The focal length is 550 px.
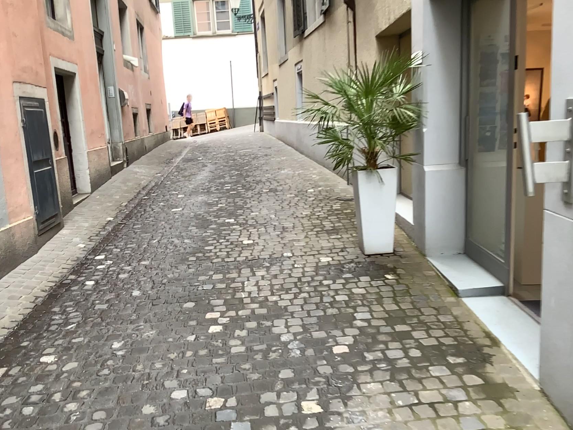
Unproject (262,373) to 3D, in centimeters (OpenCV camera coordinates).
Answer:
(-12, 80, 278)

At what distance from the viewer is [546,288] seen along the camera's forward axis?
238cm

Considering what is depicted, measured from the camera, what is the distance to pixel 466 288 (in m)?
3.64

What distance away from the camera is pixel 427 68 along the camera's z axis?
4180 millimetres

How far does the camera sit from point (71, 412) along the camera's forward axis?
253cm

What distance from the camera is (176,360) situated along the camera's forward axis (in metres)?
2.97

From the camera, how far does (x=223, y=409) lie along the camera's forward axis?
248 cm

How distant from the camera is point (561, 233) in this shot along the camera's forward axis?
2172 mm

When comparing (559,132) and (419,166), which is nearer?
(559,132)

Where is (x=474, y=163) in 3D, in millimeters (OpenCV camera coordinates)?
(1468, -399, 4364)

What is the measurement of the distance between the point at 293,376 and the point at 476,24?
120 inches

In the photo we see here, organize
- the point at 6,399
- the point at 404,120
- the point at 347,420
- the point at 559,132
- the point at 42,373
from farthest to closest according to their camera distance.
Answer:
the point at 404,120
the point at 42,373
the point at 6,399
the point at 347,420
the point at 559,132

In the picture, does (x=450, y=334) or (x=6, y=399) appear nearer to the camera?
(x=6, y=399)

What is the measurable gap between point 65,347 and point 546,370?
2.55 meters

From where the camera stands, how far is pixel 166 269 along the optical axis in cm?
446

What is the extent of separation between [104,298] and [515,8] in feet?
11.8

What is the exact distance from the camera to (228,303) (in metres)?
3.69

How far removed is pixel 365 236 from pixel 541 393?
2.18 m

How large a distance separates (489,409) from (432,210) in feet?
6.98

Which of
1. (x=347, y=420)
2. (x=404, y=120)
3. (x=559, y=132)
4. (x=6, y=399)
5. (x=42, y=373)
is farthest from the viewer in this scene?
(x=404, y=120)

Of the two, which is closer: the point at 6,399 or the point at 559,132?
the point at 559,132

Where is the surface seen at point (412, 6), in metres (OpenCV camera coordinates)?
(0.96, -1.59, 4.25)

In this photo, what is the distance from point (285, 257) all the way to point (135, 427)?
2390 mm
